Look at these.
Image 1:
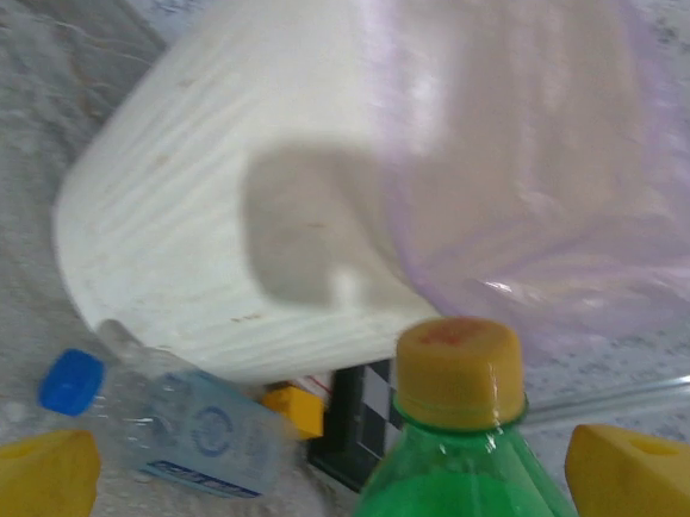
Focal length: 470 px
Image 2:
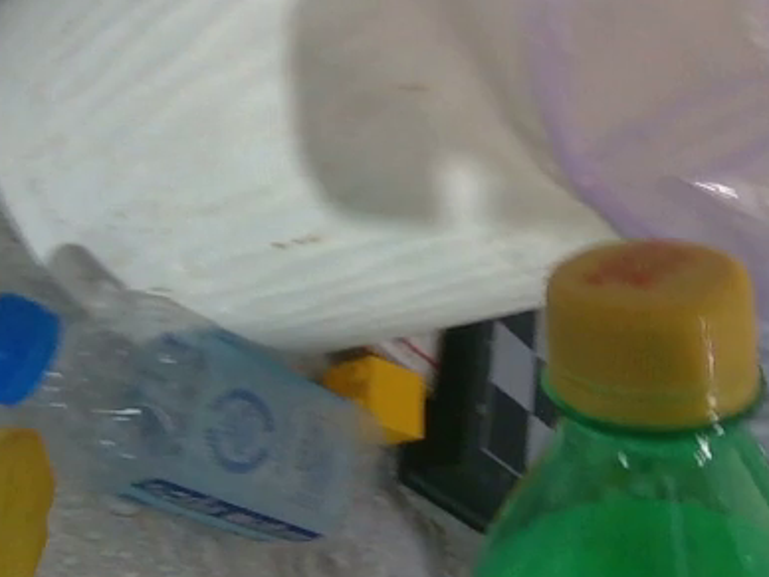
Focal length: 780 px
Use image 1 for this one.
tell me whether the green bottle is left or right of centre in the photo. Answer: Right.
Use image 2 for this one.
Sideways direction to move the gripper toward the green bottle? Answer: Right.
